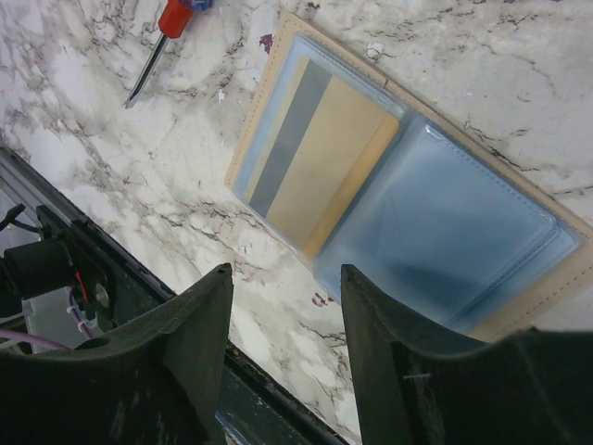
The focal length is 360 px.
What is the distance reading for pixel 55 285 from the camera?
1.396ft

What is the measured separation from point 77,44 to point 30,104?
17.1 cm

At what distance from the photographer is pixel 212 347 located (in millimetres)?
113

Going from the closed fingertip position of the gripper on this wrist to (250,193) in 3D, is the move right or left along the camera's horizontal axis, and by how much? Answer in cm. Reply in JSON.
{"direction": "left", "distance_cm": 2.1}

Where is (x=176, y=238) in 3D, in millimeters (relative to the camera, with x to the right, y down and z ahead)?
(-98, 11, 289)

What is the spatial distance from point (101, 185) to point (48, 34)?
150mm

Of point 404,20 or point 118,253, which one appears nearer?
point 404,20

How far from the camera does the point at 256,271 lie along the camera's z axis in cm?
23.6

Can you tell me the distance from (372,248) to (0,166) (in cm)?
67.7

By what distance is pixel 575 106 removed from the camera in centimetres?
11.3

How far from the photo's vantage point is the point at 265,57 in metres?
0.186

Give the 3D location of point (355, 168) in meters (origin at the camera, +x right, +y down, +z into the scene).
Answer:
(0.024, -0.025, 0.159)

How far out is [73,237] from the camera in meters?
0.430

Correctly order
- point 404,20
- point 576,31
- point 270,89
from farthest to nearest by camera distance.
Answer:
point 270,89
point 404,20
point 576,31

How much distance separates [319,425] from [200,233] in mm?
156

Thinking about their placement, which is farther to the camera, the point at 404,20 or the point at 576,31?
the point at 404,20

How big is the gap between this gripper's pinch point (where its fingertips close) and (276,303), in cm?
8.9

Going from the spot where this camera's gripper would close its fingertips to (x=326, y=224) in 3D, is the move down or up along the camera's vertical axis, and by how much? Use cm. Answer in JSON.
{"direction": "up", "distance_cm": 2.0}

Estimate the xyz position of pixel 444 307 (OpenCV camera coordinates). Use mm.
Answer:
(60, 34, 150)

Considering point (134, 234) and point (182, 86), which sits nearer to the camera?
point (182, 86)

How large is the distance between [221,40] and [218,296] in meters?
0.152

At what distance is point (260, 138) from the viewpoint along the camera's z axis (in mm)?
185

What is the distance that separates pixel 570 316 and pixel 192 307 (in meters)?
0.131

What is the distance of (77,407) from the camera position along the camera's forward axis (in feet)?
0.170

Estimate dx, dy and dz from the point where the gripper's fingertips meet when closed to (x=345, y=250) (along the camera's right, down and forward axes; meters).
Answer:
(0.028, -0.007, 0.025)

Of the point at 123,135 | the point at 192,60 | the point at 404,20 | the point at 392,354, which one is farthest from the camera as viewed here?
the point at 123,135

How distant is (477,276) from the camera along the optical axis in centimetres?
13.7
